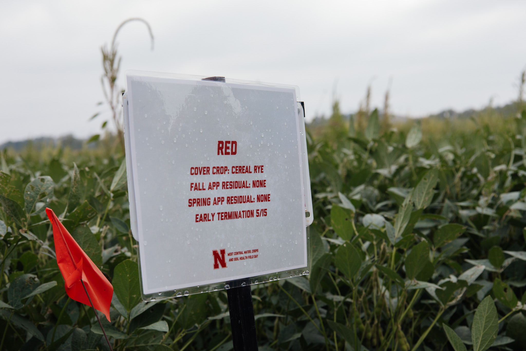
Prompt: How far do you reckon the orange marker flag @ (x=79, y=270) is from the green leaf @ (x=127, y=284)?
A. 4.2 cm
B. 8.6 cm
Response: B.

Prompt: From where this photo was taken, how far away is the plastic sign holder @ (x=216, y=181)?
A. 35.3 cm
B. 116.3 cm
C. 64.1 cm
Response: C.

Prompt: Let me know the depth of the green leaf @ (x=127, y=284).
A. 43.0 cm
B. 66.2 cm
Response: B.

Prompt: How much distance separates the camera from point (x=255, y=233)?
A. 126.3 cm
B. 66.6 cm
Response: B.

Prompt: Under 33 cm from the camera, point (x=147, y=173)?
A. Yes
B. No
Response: B.

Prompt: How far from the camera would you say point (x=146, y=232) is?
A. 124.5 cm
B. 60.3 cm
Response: B.

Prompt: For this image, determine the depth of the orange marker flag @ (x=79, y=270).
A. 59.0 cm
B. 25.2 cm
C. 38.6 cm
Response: A.

